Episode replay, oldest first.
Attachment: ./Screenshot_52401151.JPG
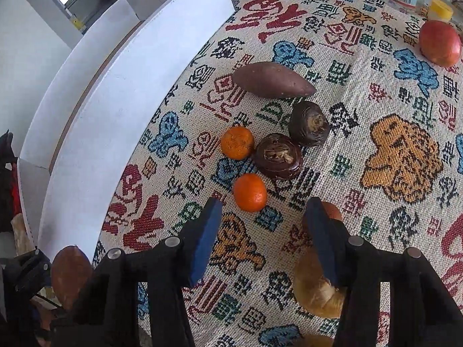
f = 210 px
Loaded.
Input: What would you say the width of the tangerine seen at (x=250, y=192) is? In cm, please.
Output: 2.8 centimetres.
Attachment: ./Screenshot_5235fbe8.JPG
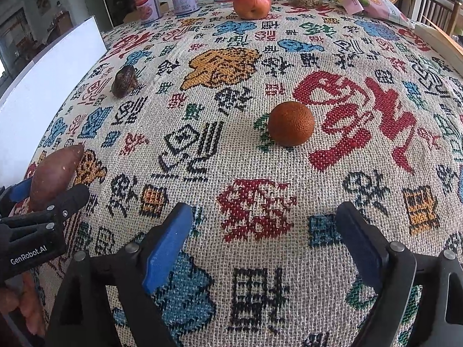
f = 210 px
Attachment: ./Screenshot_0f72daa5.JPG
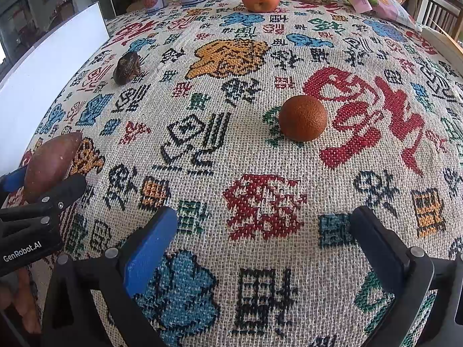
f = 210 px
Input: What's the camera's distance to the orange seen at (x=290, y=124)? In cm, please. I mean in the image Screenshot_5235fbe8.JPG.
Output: 13.2 centimetres.
